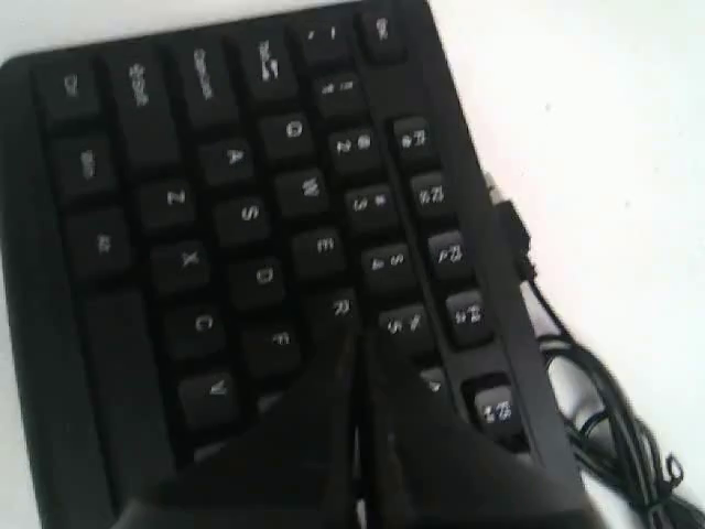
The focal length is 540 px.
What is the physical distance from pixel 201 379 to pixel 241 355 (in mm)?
12

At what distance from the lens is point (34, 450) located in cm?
14.4

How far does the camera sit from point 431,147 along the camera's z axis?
6.61 inches

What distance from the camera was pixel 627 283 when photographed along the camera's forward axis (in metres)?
0.194

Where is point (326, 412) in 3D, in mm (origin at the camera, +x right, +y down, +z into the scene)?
(-4, 25, 79)

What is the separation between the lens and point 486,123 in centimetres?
20.0

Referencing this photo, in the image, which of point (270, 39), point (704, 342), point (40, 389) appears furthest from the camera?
point (704, 342)

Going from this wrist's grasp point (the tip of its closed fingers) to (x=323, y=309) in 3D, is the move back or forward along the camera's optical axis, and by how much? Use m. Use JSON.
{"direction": "forward", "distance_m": 0.033}

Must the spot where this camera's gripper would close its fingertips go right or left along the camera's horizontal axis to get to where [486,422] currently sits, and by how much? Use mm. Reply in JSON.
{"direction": "right", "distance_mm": 36}

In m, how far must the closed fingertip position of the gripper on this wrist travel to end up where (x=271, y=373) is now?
0.037

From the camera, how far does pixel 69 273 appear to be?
5.94 inches

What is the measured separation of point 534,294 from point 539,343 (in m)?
0.022

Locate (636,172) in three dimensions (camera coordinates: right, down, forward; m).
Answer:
(0.106, -0.026, 0.203)

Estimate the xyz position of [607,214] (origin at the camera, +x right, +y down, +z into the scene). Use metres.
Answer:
(0.093, -0.010, 0.199)

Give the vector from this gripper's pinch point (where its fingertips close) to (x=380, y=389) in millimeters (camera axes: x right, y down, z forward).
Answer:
(3, -10, -33)

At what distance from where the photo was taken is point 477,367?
0.158 metres

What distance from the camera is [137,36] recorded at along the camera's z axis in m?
0.167

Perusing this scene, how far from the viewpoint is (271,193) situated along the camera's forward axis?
160 mm

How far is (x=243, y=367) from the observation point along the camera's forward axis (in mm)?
149

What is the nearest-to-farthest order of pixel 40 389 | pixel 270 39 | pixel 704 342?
pixel 40 389 → pixel 270 39 → pixel 704 342

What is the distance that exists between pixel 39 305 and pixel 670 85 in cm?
23.1

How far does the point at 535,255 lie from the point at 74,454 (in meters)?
0.154

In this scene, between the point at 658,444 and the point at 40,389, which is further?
the point at 658,444

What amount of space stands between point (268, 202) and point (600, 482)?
0.452ft

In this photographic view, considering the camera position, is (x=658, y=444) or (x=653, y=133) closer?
(x=658, y=444)

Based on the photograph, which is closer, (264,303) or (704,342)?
(264,303)

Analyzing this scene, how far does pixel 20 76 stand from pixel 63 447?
10.6cm
